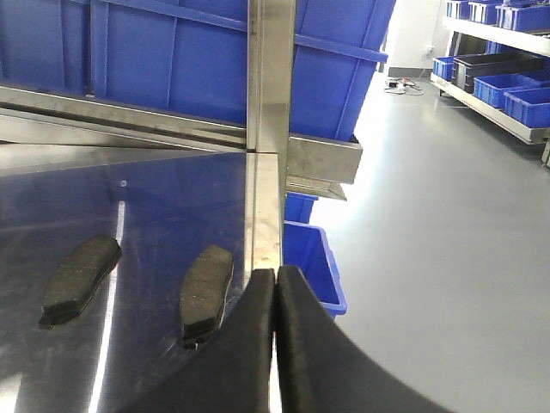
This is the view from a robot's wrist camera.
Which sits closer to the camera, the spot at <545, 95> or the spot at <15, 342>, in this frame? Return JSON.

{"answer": "spot at <15, 342>"}

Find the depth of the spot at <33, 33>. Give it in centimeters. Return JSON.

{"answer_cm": 68.7}

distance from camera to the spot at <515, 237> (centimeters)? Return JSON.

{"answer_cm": 202.6}

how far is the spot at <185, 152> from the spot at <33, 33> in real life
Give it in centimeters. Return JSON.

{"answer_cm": 32.3}

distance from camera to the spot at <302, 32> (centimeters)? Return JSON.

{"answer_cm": 65.6}

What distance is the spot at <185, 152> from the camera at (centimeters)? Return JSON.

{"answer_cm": 64.3}

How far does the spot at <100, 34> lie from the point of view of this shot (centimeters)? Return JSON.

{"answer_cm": 65.7}

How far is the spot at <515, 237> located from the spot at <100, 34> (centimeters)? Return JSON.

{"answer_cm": 201.4}

